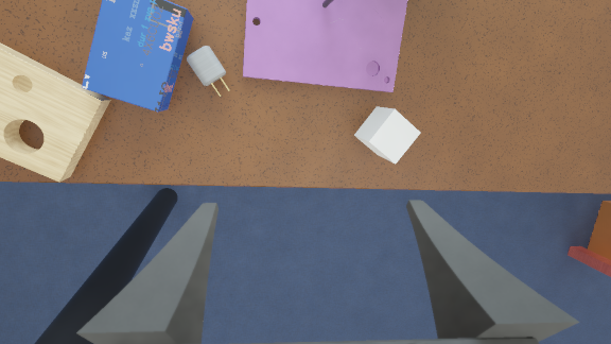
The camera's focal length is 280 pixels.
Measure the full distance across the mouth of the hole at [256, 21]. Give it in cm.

1 cm.

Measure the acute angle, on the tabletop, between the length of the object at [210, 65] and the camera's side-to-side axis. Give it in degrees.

59°.

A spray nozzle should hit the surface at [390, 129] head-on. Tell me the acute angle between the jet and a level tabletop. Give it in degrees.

90°.

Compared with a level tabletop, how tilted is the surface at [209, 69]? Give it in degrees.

1°.

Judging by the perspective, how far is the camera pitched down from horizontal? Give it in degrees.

69°.

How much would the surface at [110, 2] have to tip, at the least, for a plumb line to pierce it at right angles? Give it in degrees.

0°.

